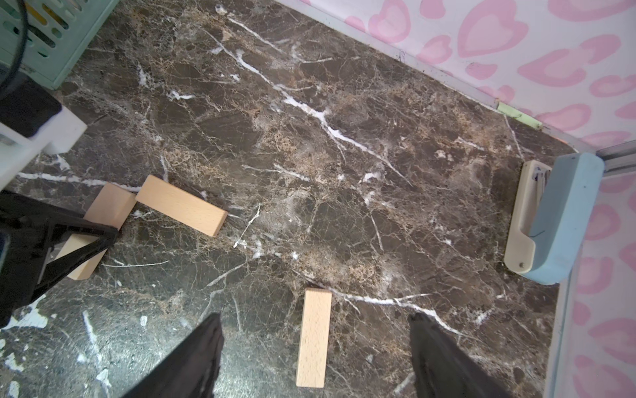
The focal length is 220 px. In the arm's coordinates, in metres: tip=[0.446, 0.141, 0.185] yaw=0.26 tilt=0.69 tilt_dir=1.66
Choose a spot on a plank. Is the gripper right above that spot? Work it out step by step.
Plank: at (113, 203)
Going straight down, the gripper lands at: (297, 279)
Error right in the picture: about -0.191 m
Error up in the picture: about 0.074 m
Picture right, in the arm's axes = (cos(yaw), sin(yaw)) = (cos(0.26), sin(0.26)) = (0.966, 0.257)
Picture up, in the arm's axes = (-sin(yaw), cos(yaw)) = (-0.257, 0.966)
Move = error right * picture right + error up * picture up = -0.191 * (0.966, 0.257) + 0.074 * (-0.257, 0.966) = (-0.204, 0.022) m
Target = tip + move = (0.446, 0.141) + (-0.204, 0.022) = (0.242, 0.163) m
Distance to move = sqrt((-0.204)^2 + 0.022^2) = 0.205 m
Lined up (within 0.02 m)? 0.205 >= 0.02, so no
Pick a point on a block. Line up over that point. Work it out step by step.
Block: at (316, 311)
Going straight down, the gripper lands at: (297, 279)
Error right in the picture: about 0.022 m
Error up in the picture: about -0.030 m
Picture right, in the arm's axes = (cos(yaw), sin(yaw)) = (cos(0.26), sin(0.26)) = (0.966, 0.257)
Picture up, in the arm's axes = (-sin(yaw), cos(yaw)) = (-0.257, 0.966)
Move = error right * picture right + error up * picture up = 0.022 * (0.966, 0.257) + (-0.030) * (-0.257, 0.966) = (0.029, -0.023) m
Target = tip + move = (0.446, 0.141) + (0.029, -0.023) = (0.475, 0.118) m
Distance to move = sqrt(0.029^2 + (-0.023)^2) = 0.037 m
Already lined up (within 0.02 m)? 0.037 >= 0.02, so no
